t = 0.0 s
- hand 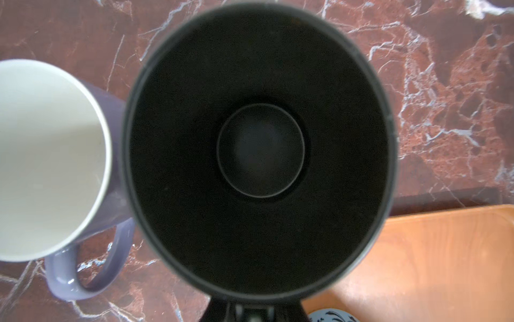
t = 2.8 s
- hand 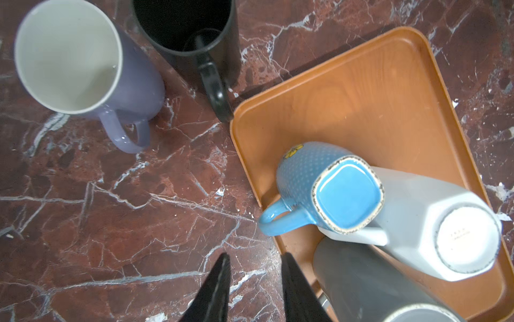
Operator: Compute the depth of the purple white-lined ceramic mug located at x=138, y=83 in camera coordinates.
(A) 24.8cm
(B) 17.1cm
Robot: B
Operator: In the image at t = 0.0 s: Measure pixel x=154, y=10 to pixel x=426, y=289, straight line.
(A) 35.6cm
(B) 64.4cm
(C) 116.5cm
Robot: A
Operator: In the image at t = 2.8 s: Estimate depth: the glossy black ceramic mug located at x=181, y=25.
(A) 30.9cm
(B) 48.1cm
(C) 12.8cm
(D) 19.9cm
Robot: D
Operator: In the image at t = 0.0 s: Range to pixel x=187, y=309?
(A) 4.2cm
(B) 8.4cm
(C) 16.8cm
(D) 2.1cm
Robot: C
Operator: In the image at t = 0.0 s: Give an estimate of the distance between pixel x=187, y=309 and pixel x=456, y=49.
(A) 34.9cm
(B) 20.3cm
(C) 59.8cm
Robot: A
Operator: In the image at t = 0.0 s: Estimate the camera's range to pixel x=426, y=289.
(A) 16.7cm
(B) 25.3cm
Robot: A
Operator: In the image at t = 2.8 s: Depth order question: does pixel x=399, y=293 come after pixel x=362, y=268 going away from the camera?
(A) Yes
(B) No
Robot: B
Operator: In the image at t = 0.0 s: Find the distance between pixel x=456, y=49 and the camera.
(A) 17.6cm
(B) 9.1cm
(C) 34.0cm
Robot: A
